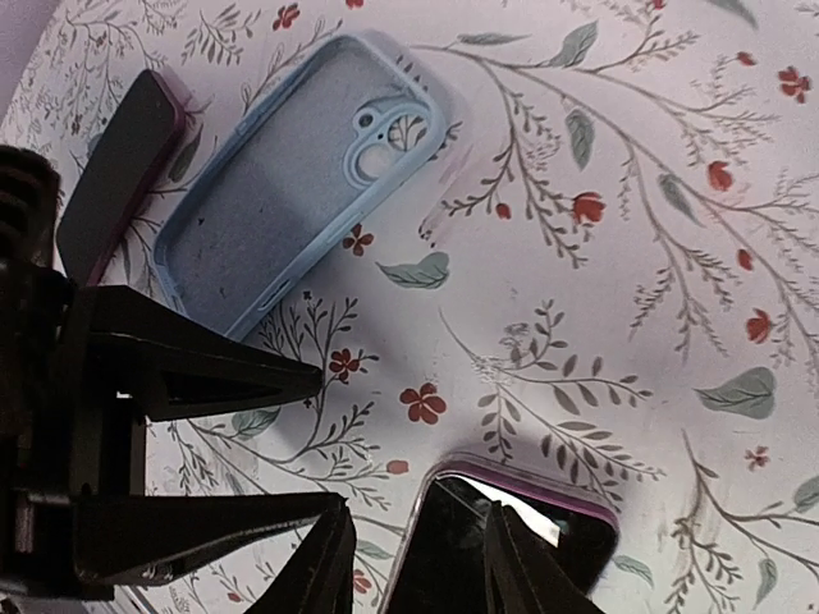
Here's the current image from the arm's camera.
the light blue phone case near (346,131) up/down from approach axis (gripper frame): up 8 cm
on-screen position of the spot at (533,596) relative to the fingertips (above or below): below
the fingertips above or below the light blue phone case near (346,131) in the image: below
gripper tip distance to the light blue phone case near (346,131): 15 cm
